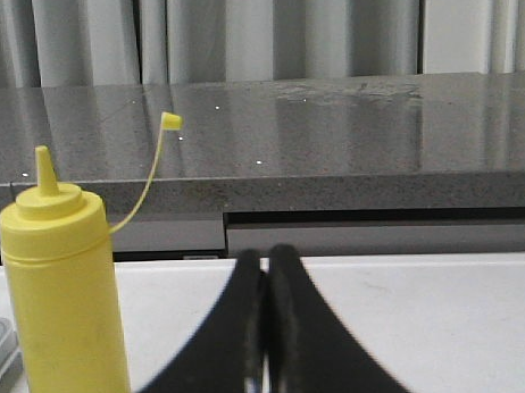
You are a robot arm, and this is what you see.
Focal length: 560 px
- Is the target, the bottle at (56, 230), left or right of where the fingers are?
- Left
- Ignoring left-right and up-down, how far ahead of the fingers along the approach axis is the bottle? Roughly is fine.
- About 182 mm
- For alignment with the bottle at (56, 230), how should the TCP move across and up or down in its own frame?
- 124 mm to the left and 90 mm down
